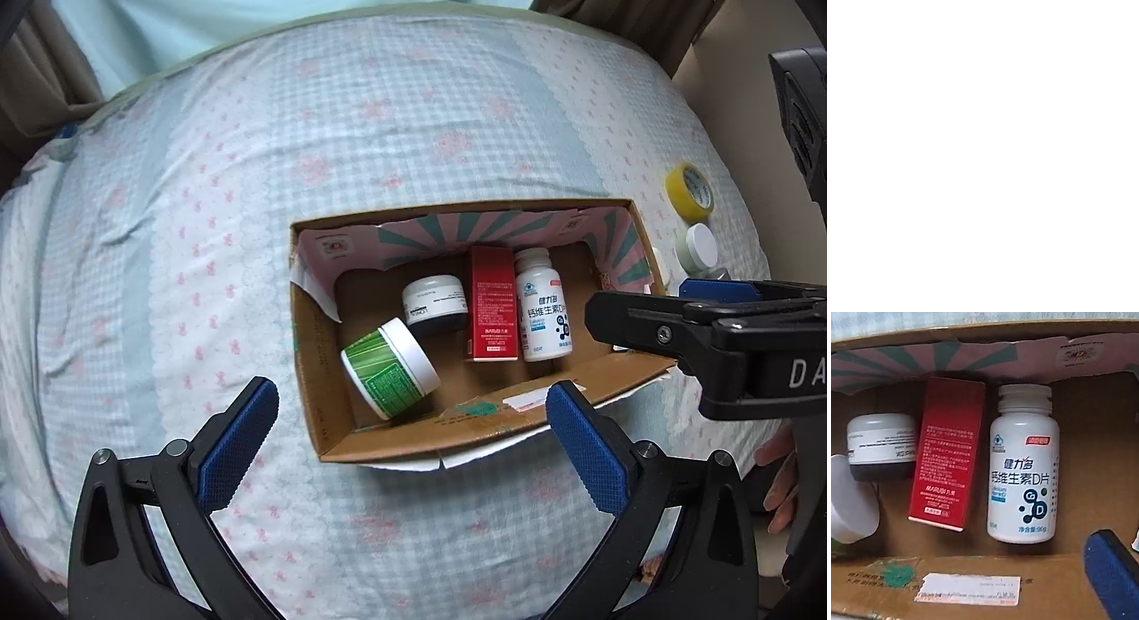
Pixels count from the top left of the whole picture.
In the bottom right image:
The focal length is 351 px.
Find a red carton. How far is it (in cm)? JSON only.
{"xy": [948, 454], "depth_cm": 23.9}
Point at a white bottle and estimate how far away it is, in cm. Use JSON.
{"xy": [1023, 466], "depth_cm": 21.7}
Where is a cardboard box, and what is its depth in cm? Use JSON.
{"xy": [1048, 606], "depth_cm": 17.8}
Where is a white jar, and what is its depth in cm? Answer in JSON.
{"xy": [880, 446], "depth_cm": 24.2}
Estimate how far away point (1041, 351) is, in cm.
18.6
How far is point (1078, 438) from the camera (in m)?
0.24
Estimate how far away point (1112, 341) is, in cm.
17.4
